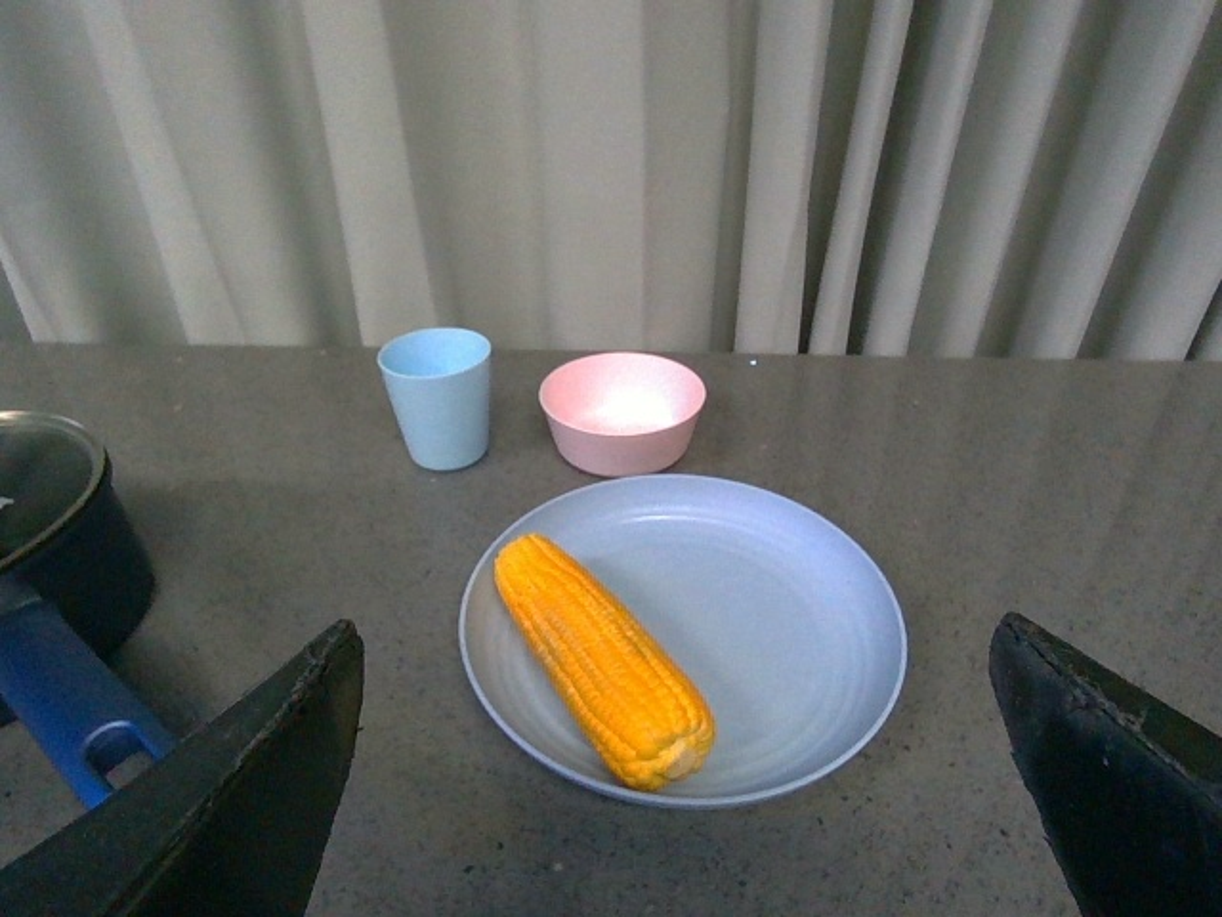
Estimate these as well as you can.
Q: Which way, right or left, would the corn travel in the picture if someone kicked it straight away from the lid?
A: right
Q: If this image were projected onto a thin translucent screen, which side of the lid would the corn seem to be on, right or left, to someone standing behind the screen?
A: left
